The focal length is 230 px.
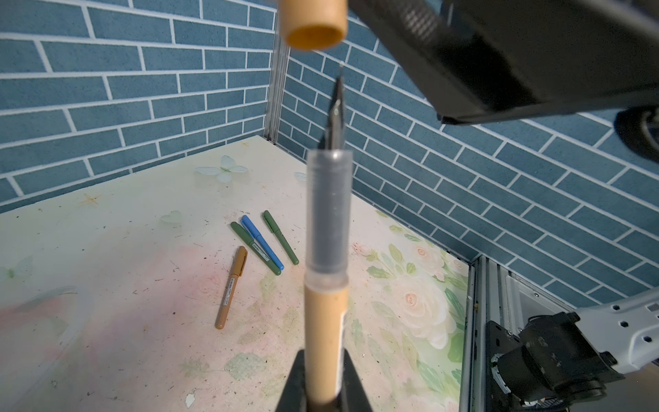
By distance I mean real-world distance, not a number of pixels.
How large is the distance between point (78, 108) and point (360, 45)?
0.56 meters

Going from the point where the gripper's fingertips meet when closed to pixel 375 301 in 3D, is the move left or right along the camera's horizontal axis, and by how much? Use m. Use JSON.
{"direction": "right", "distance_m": 0.103}

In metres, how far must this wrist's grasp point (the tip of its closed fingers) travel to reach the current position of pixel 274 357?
0.26

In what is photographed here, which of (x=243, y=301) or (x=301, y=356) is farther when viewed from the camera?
(x=243, y=301)

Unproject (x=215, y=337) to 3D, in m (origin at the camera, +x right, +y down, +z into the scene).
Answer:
(-0.143, 0.142, 0.316)

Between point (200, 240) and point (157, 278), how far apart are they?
0.09 m

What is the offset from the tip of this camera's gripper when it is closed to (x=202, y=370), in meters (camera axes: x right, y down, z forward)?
(-0.146, 0.117, 0.192)

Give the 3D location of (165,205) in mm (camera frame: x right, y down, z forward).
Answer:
(-299, -36, 444)

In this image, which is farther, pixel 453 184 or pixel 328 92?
pixel 328 92

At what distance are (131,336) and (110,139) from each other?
34.1cm

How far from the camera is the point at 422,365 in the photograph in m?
0.37

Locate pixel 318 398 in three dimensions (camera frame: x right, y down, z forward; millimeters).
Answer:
(-1, 48, 69)

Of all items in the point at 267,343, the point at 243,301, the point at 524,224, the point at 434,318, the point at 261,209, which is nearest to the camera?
the point at 267,343

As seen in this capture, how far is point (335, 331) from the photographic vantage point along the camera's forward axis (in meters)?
0.06

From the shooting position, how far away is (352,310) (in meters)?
0.40

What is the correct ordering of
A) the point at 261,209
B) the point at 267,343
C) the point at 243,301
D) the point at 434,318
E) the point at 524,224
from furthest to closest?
1. the point at 524,224
2. the point at 261,209
3. the point at 434,318
4. the point at 243,301
5. the point at 267,343

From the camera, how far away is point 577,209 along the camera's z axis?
1.583 ft

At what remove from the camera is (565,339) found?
0.962 ft

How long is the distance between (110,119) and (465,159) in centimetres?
72.6

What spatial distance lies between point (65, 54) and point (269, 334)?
470 millimetres

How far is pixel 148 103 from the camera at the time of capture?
1.452ft

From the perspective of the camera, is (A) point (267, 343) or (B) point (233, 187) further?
(B) point (233, 187)

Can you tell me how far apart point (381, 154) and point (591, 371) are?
1.726 feet

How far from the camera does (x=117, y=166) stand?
453 mm

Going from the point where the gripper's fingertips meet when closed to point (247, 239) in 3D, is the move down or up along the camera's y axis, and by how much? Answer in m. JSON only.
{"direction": "up", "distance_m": 0.025}

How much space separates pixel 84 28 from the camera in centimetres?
32.9

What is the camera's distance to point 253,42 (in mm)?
568
